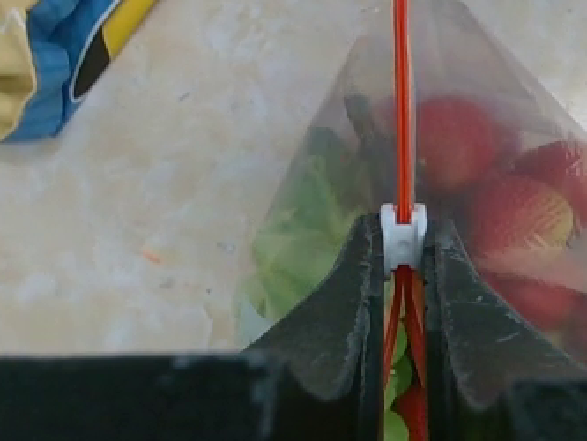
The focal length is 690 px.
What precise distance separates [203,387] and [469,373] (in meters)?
0.044

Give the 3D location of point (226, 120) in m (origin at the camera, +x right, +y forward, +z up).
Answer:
(-0.037, 0.398, 0.057)

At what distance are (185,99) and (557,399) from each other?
0.388 metres

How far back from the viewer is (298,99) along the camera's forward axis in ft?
1.274

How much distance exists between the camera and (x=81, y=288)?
0.408 metres

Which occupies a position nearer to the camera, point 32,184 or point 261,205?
point 261,205

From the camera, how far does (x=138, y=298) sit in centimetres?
39.9

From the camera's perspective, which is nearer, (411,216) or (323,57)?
(411,216)

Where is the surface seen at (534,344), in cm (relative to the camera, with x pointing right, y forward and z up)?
(3.0, 8.3, -1.5)

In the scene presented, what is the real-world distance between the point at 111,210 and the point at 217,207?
0.202 ft

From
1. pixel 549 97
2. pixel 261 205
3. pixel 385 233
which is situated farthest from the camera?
pixel 261 205

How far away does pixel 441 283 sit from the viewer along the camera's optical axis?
10.6 cm

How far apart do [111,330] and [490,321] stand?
13.26 inches

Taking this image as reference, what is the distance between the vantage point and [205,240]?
39.3 cm

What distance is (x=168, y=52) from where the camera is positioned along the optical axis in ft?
1.348

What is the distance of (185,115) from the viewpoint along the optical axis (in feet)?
1.326

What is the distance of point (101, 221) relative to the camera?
16.12 inches

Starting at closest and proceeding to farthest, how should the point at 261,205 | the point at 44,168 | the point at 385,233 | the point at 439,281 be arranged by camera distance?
the point at 439,281 < the point at 385,233 < the point at 261,205 < the point at 44,168

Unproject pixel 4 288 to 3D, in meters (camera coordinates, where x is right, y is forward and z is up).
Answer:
(-0.159, 0.419, -0.036)

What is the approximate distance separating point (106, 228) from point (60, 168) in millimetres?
46

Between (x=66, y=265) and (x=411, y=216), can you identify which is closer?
(x=411, y=216)

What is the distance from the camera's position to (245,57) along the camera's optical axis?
1.309 feet

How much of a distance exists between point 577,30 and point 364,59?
4.72 inches
